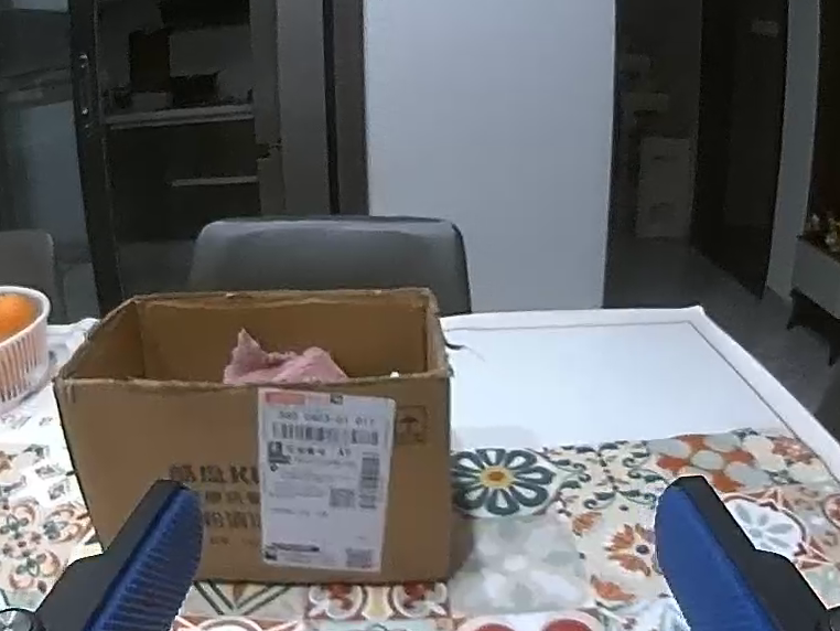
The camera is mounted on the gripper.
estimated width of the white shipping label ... 7.2 cm
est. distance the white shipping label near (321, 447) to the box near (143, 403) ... 10.2 cm
